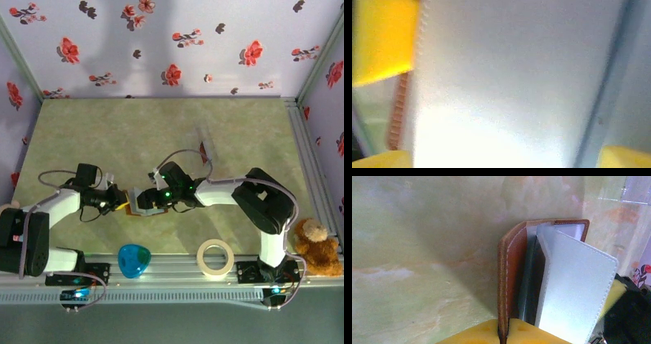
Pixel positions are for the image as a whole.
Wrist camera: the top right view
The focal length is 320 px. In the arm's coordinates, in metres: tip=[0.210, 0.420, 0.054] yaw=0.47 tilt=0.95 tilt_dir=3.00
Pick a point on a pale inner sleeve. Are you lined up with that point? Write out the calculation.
Pale inner sleeve: at (514, 46)
Where the gripper would land if lowered vertically: (533, 154)
Offset right in the picture ≈ 0.002 m
Offset up in the picture ≈ 0.034 m
Picture right, in the arm's axes = (cos(yaw), sin(yaw)) = (cos(0.47), sin(0.47)) = (0.892, 0.453)
Picture up, in the arm's axes = (-sin(yaw), cos(yaw)) = (-0.453, 0.892)
Move = offset right × picture right + offset up × picture up = 0.002 × (0.892, 0.453) + 0.034 × (-0.453, 0.892) = (-0.014, 0.031) m
New position = tip + move = (0.210, 0.420) + (-0.014, 0.031) = (0.196, 0.451) m
Length of the move = √((-0.014)² + 0.031²) = 0.034 m
Lined up (within 0.02 m)? 0.034 ≥ 0.02, so no
